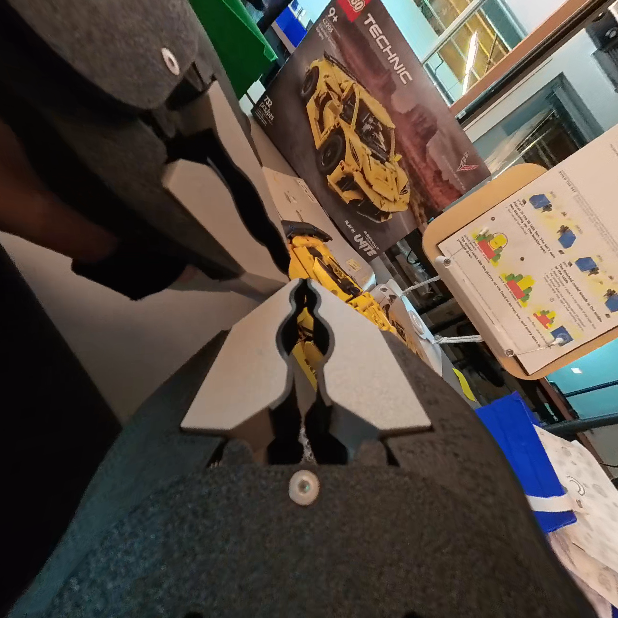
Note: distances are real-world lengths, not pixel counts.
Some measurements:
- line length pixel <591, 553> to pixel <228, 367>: 56.4 cm
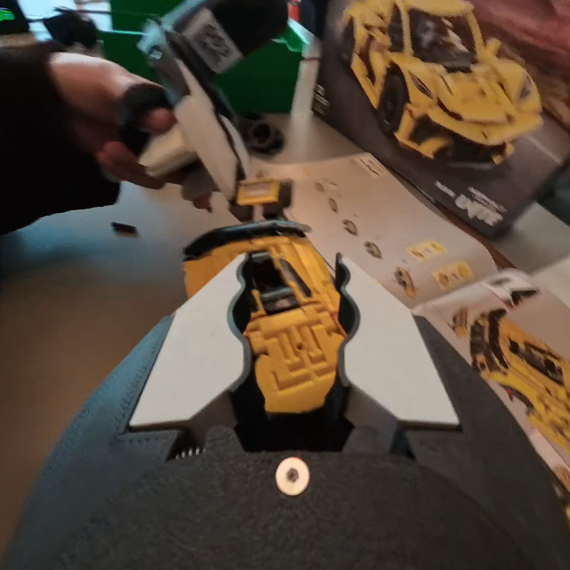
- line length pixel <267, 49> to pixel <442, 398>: 51.3 cm
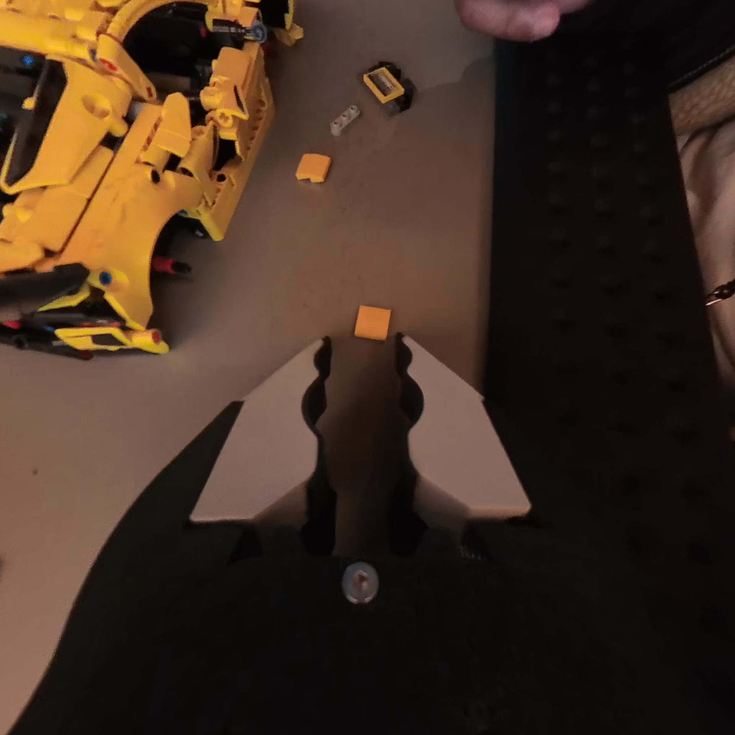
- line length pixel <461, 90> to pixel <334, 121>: 9.1 cm
